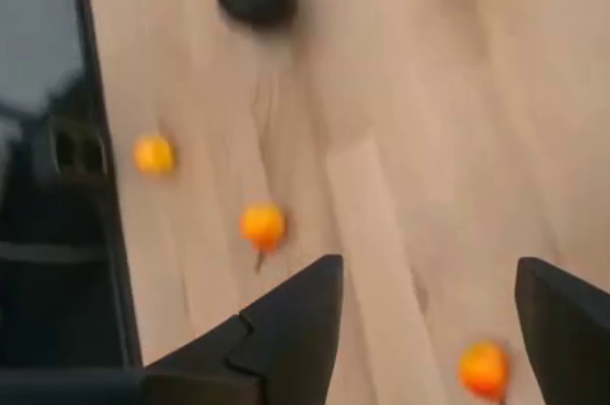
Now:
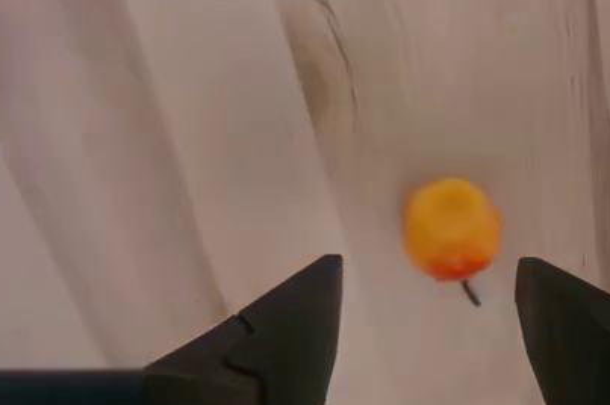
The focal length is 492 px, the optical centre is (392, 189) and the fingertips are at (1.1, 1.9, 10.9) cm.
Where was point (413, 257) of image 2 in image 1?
[465, 382]
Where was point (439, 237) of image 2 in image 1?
[476, 370]
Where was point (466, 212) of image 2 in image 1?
[489, 357]
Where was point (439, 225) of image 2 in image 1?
[475, 363]
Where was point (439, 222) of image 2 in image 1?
[475, 362]
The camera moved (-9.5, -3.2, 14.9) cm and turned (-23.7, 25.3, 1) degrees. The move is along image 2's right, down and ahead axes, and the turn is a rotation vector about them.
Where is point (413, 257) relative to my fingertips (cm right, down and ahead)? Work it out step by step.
In image 1: (465, 382)
Lens distortion: small
Without the rotation = (465, 382) rotated by (23.7, -25.3, -1) degrees = (244, 170)
Shift in x = 244 − 413 = -169 px
Pixels from centre = 244 − 392 = -148 px
Depth = (focal length × move right − pixels from centre × move ahead) / shift = (492 × (-9.5) − (-148) × 14.9) / (-169) = (-4674 − (-2205.2)) / (-169) = -2468.8 / (-169) = 14.6 cm
Right of the camera = (x − centre x) × depth / focal length = (413 − 392) × 14.6 / 492 = 0.6 cm
Down from the camera = (y − centre y) × depth / focal length = (257 − 189) × 14.6 / 492 = 2.0 cm
From the fingertips = (right, down, depth) − fingertips = (0.6, 2.0, 14.6) − (1.1, 1.9, 10.9) = (-0.5, 0.1, 3.7) cm
Would the fingertips close on that exact spot? no
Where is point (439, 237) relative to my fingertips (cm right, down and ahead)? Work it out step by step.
In image 1: (476, 370)
Lens distortion: small
Without the rotation = (476, 370) rotated by (23.7, -25.3, -1) degrees = (254, 158)
Shift in x = 254 − 439 = -185 px
Pixels from centre = 254 − 392 = -138 px
Depth = (focal length × move right − pixels from centre × move ahead) / shift = (492 × (-9.5) − (-138) × 14.9) / (-185) = (-4674 − (-2056.2)) / (-185) = -2617.8 / (-185) = 14.2 cm
Right of the camera = (x − centre x) × depth / focal length = (439 − 392) × 14.2 / 492 = 1.4 cm
Down from the camera = (y − centre y) × depth / focal length = (237 − 189) × 14.2 / 492 = 1.4 cm
From the fingertips = (right, down, depth) − fingertips = (1.4, 1.4, 14.2) − (1.1, 1.9, 10.9) = (0.3, -0.5, 3.3) cm
Would the fingertips close on that exact spot? no
